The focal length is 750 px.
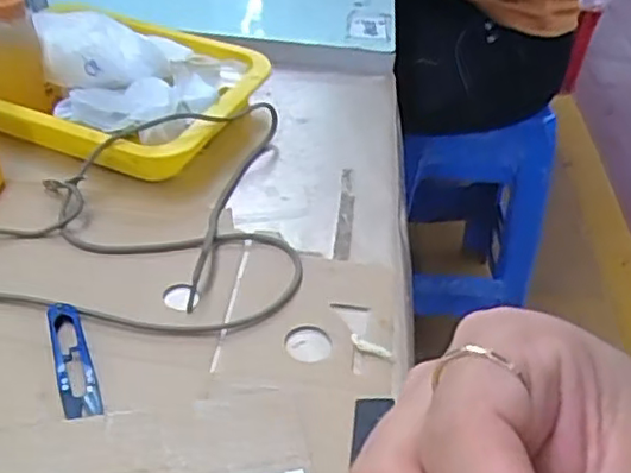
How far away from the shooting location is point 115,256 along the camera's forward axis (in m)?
0.53

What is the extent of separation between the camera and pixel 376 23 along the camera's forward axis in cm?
81.1

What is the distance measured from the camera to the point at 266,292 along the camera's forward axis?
514 millimetres

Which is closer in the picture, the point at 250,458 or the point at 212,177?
the point at 250,458

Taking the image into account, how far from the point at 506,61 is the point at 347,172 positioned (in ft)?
1.70

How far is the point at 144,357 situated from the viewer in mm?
467

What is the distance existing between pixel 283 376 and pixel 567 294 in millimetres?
1458

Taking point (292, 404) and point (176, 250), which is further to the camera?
point (176, 250)

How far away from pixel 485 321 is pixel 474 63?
3.047 ft

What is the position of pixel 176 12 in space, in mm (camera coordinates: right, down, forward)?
(-216, -348, 1147)

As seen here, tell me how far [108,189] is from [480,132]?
726mm

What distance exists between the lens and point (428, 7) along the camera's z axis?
1.07 m

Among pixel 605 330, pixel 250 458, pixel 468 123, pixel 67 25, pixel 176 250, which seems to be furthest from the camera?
pixel 605 330

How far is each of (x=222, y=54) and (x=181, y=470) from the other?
1.397 feet

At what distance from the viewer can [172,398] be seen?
43.9cm

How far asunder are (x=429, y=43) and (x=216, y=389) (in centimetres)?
73.4

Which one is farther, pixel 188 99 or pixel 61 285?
pixel 188 99

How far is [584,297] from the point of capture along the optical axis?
5.847 feet

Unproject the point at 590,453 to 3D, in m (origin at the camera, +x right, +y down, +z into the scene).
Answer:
(0.057, 0.045, 0.160)

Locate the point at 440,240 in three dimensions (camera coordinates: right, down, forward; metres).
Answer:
(0.273, 0.009, 1.656)

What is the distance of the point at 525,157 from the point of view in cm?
119.8

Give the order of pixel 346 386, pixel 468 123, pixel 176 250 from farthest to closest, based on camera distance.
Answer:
pixel 468 123 > pixel 176 250 > pixel 346 386

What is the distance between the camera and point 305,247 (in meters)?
0.56
